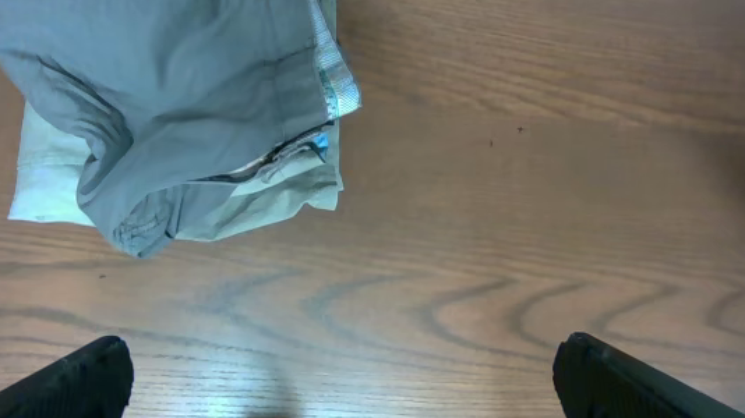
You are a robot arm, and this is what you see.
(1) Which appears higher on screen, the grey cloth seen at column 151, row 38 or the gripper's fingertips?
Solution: the grey cloth seen at column 151, row 38
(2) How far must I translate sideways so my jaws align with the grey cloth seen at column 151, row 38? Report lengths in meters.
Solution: left: 0.17
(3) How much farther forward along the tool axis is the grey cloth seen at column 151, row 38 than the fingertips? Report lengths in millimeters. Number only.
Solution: 335
